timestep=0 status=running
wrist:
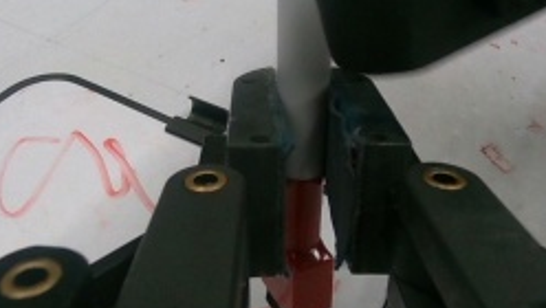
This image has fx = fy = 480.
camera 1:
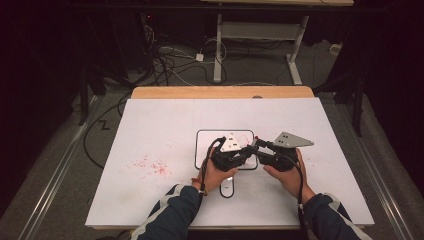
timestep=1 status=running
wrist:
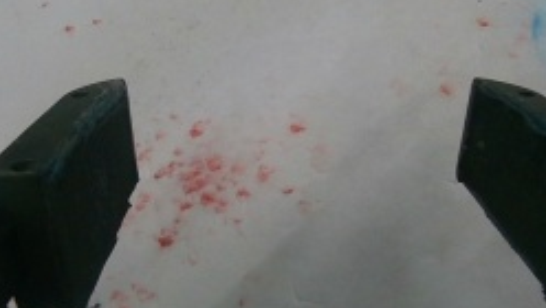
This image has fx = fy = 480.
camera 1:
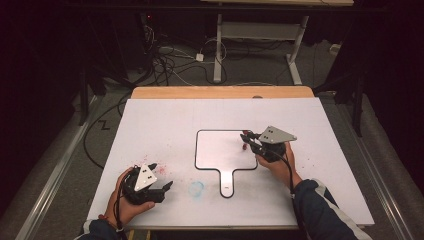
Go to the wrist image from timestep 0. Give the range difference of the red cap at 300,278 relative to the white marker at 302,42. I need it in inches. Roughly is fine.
It's 1 in deeper.
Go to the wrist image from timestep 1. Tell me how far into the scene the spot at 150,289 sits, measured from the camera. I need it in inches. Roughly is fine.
Roughly 5 in.
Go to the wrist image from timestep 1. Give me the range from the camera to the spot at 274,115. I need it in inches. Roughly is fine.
6 in.
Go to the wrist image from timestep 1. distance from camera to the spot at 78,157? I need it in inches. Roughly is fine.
About 3 in.
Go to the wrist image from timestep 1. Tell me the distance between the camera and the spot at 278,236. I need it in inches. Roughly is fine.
Roughly 5 in.
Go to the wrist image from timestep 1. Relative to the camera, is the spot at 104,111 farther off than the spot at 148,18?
nope
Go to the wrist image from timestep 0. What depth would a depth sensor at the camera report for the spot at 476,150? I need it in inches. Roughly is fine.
7 in or so.
